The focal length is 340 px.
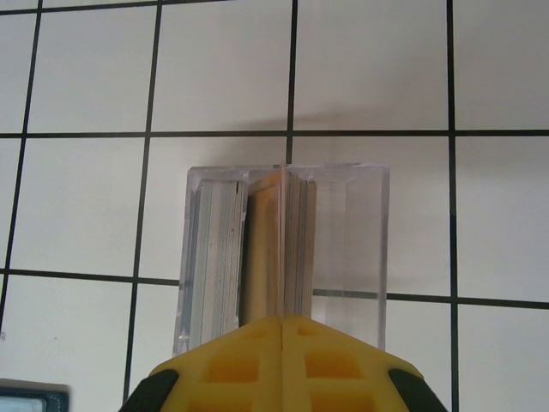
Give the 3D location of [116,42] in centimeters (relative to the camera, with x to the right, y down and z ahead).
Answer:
(-11.6, -12.3, 24.7)

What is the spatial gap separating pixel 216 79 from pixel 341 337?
20.3 centimetres

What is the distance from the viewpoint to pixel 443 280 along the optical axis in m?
0.20

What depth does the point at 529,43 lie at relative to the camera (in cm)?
20.4

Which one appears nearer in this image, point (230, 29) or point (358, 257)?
point (358, 257)

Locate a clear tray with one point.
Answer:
(364,240)

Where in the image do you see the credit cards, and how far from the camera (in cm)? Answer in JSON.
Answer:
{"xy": [219, 249], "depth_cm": 16.2}

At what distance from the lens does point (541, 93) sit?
200 millimetres

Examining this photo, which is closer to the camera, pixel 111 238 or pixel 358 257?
pixel 358 257

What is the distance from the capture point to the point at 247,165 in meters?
0.22

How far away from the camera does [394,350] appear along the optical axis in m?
0.20

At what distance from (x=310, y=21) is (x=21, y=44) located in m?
0.22

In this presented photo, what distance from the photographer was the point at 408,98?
211mm

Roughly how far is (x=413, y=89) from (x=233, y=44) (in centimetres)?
12.3

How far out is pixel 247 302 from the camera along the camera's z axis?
6.05 inches

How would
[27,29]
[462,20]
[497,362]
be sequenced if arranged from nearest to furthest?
[497,362] → [462,20] → [27,29]

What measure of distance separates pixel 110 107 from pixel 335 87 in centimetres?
15.9

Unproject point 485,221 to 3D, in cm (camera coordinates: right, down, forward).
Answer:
(12.4, 0.7, 19.7)

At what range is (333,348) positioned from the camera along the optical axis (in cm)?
7.1
